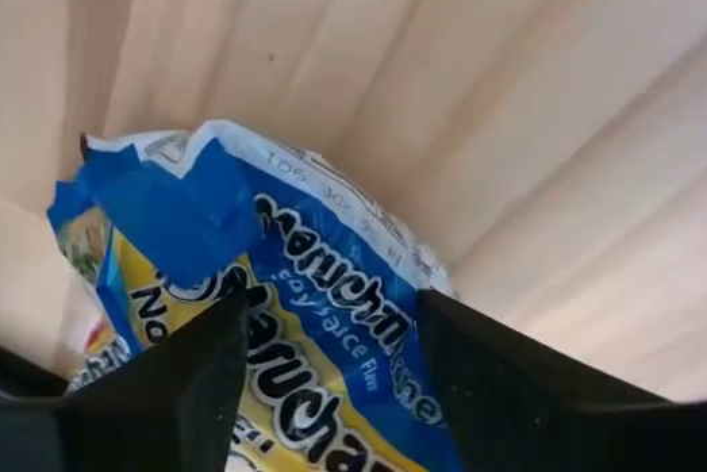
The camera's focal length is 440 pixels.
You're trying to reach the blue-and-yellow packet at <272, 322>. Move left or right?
Left.
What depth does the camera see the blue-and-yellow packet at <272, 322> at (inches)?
About 4.0 in.
